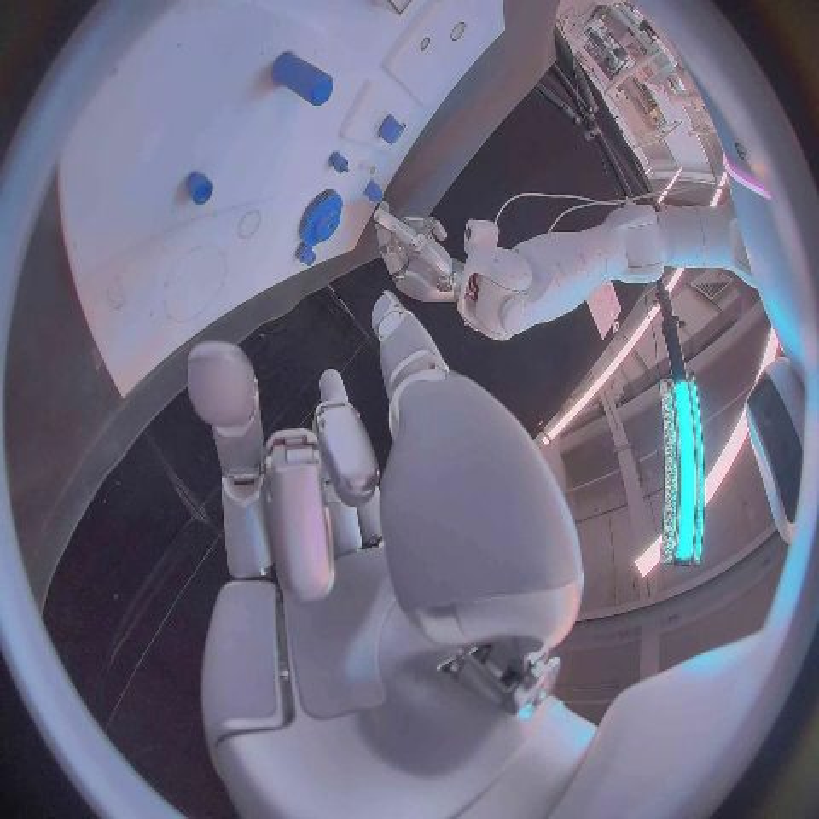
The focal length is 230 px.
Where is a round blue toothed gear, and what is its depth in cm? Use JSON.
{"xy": [319, 220], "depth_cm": 21.7}
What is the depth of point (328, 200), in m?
0.21
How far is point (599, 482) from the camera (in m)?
2.13
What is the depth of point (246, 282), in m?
0.20
